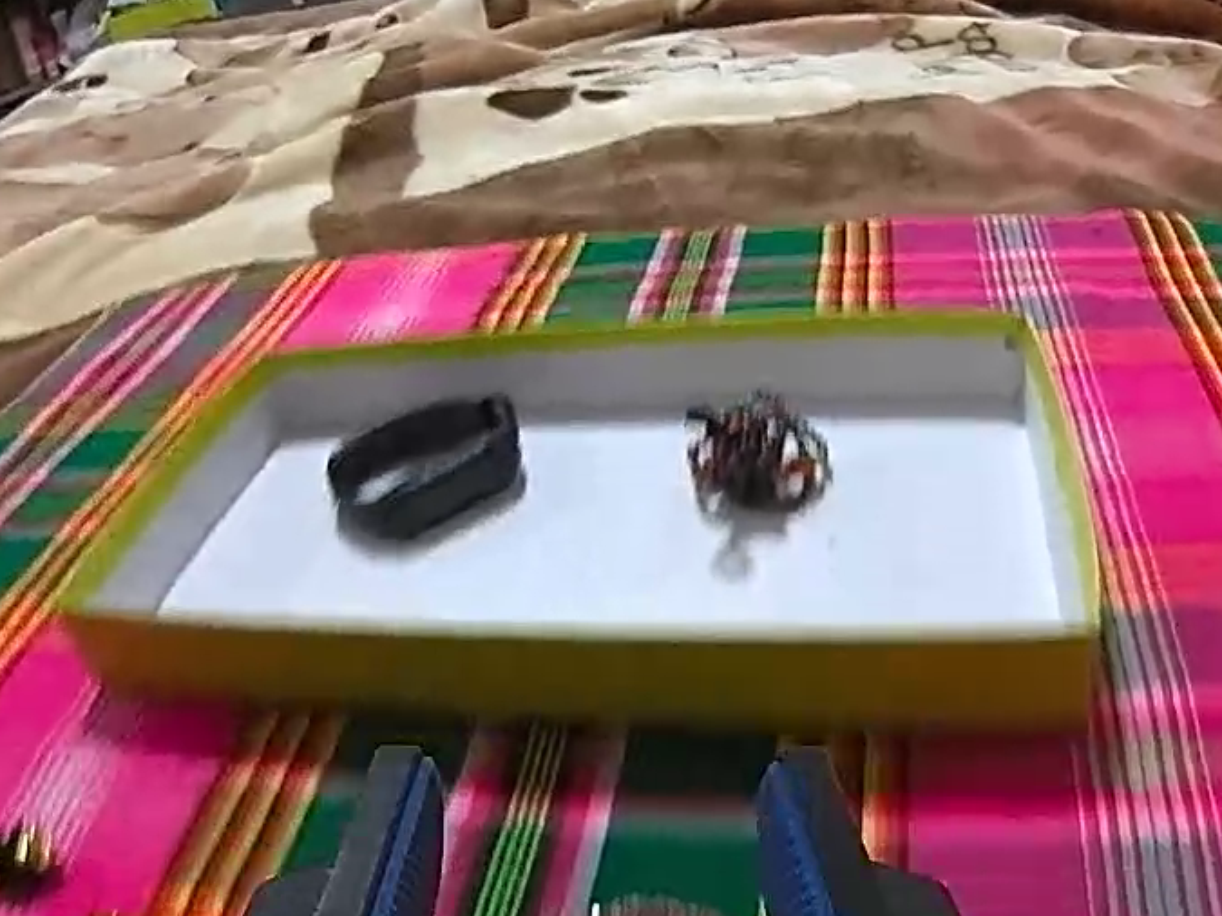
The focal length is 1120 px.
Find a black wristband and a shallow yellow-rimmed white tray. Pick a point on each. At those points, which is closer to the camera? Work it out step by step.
Black wristband: at (424, 467), depth ≈ 37.1 cm
Shallow yellow-rimmed white tray: at (1072, 484), depth ≈ 27.4 cm
Compare the depths: 27.4 < 37.1
Answer: shallow yellow-rimmed white tray
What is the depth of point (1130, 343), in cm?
37.7
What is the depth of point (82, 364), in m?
0.52
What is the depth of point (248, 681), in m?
0.29
